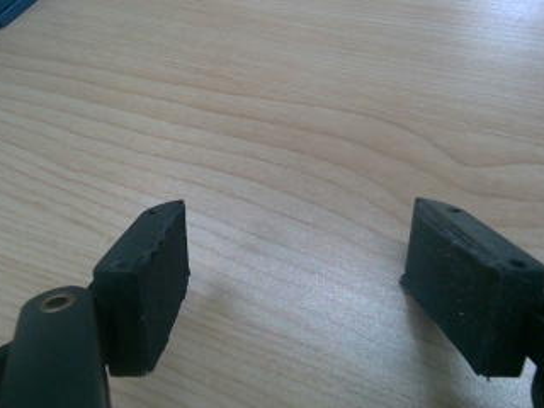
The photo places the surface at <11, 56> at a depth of 20.5 cm.
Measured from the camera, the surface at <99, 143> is 15.5 cm away.
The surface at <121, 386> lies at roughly 9.1 cm from the camera.
